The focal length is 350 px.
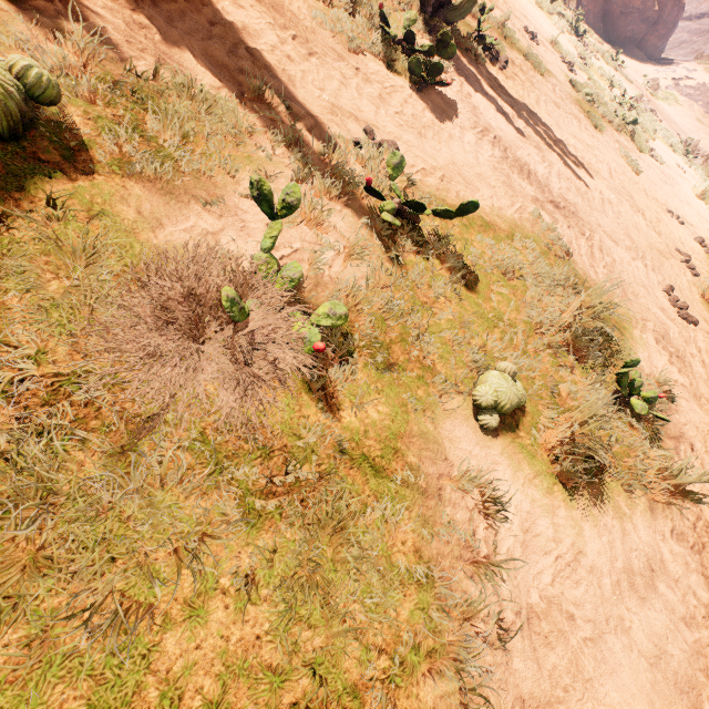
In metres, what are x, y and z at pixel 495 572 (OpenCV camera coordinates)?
(0.72, 1.12, 1.82)

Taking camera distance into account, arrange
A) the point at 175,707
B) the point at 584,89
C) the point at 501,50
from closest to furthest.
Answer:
the point at 175,707 → the point at 501,50 → the point at 584,89

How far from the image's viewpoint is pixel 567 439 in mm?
2275

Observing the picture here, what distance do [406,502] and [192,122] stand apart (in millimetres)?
2421

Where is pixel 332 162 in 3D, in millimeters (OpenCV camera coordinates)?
(-169, -1503, 2771)

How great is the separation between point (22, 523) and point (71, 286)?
0.84 metres

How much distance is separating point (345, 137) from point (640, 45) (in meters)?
30.4

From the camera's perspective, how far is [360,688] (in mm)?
1328

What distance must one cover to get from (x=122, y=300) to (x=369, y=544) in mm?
1410

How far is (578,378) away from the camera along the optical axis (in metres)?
2.97

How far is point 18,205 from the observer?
1.45 meters

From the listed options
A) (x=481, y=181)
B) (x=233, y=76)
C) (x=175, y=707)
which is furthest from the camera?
(x=481, y=181)

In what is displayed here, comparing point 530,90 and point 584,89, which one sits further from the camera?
point 584,89

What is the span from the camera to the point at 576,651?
181cm

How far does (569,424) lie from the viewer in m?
2.44

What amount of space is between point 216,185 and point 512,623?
9.25ft

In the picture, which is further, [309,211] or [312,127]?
[312,127]

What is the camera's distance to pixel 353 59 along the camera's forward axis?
3898mm

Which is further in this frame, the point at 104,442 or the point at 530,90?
the point at 530,90

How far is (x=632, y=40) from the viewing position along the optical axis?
21.1 m

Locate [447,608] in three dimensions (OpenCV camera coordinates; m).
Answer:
(0.42, 1.15, 1.60)

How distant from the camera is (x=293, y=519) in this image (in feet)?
4.51

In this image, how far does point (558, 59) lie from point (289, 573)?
1459cm
